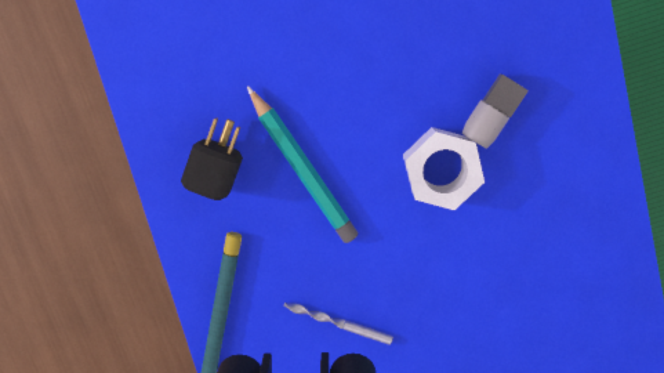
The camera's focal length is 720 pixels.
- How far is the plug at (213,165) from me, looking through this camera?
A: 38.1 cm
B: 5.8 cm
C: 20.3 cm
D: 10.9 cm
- A: 38.1 cm
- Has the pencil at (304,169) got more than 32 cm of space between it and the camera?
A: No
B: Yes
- B: Yes
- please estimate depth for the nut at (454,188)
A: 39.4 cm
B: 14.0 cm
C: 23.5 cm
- A: 39.4 cm
